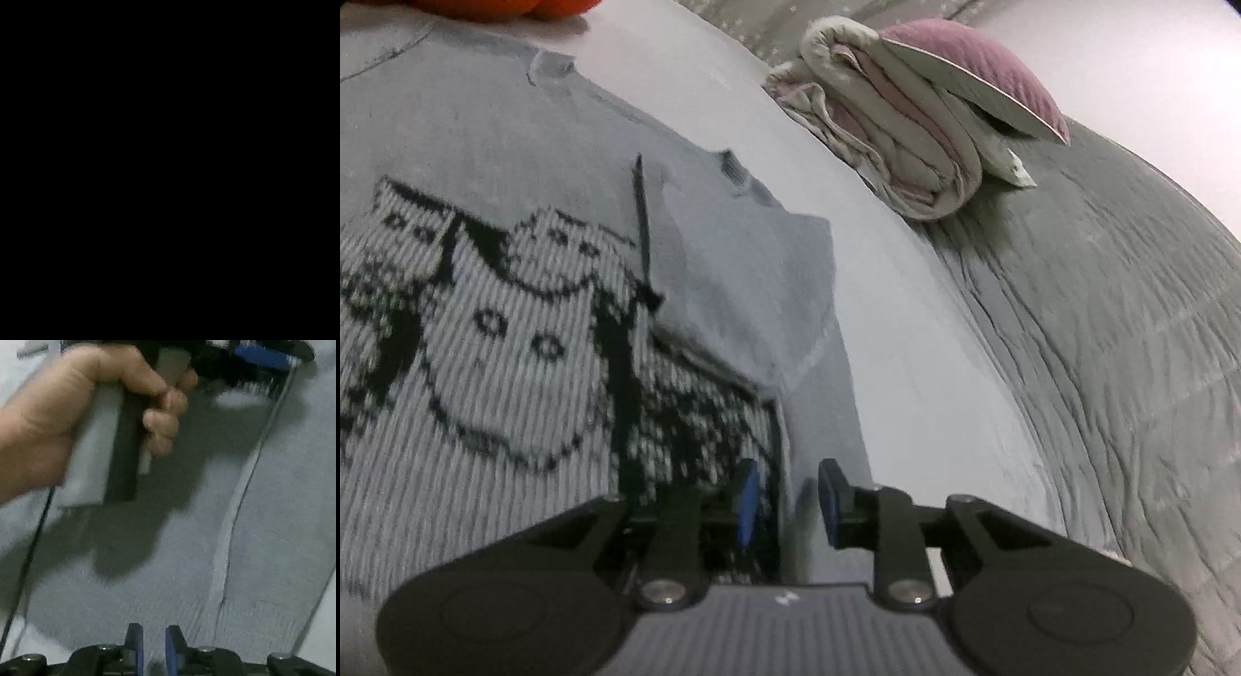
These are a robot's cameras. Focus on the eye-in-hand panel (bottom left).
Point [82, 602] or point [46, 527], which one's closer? point [82, 602]
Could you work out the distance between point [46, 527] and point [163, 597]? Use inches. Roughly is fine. 4 inches
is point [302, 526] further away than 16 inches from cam no
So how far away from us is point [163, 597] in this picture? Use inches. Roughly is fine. 7 inches
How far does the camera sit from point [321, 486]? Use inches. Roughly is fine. 8 inches
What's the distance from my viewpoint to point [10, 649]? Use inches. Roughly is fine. 8 inches
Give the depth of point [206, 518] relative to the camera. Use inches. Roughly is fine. 8 inches
